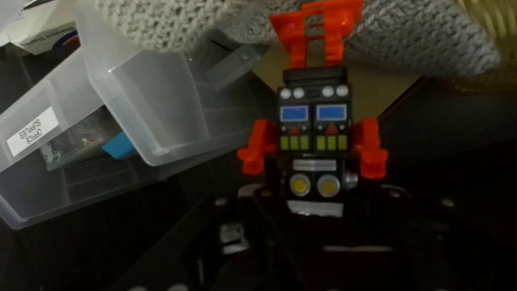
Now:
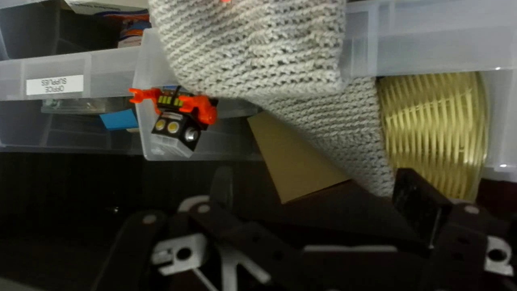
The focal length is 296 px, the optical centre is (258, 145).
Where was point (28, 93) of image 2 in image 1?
[14, 153]
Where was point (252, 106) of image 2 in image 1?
[252, 54]
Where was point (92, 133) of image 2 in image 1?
[113, 172]
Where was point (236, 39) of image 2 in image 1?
out of view
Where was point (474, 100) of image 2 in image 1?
out of view
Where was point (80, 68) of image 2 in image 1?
[46, 100]
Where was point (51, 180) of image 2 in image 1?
[93, 235]
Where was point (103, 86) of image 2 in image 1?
[75, 107]
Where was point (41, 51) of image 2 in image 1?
hidden
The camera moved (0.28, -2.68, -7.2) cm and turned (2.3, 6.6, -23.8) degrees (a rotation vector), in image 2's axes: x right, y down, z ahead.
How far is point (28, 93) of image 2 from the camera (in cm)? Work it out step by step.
Same point in image 1: (14, 153)
Lens distortion: small
Without the rotation = (14, 153) rotated by (-2.3, -6.6, 23.8) degrees = (-29, 49)
Parallax in x = -29 − 28 = -57 px
Pixels from centre = -29 − 258 = -287 px
Depth = (focal length × move right − pixels from centre × move ahead) ÷ parallax = (296 × 0.28 − (-287) × (-7.2)) ÷ (-57) = (82.88 − 2066.4) ÷ (-57) = -1983.52 ÷ (-57) = 34.8 cm
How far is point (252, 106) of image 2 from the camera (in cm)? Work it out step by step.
Same point in image 1: (252, 54)
Lens distortion: small
Without the rotation = (252, 54) rotated by (-2.3, -6.6, 23.8) degrees = (254, 65)
Parallax in y = 65 − 106 = -41 px
Pixels from centre = 65 − 145 = -80 px
Depth = (focal length × move down − pixels from centre × move ahead) ÷ parallax = (296 × (-2.68) − (-80) × (-7.2)) ÷ (-41) = (-793.28 − 576) ÷ (-41) = -1369.28 ÷ (-41) = 33.4 cm
